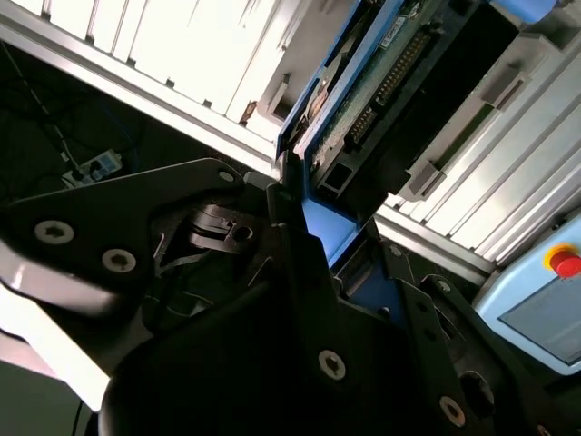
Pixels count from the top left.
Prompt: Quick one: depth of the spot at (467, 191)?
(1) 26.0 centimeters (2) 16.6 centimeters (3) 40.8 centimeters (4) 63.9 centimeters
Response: 3

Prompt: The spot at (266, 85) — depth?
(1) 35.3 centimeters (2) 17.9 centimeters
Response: 1

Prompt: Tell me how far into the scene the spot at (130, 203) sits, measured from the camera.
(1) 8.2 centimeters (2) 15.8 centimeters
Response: 1

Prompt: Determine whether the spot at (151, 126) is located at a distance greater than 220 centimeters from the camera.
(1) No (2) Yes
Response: 1

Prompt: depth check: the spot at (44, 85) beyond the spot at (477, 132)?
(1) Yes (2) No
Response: 1

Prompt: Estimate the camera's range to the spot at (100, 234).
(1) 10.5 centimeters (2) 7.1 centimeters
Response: 2

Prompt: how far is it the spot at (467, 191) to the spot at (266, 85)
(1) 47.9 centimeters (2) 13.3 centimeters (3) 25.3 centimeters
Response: 3

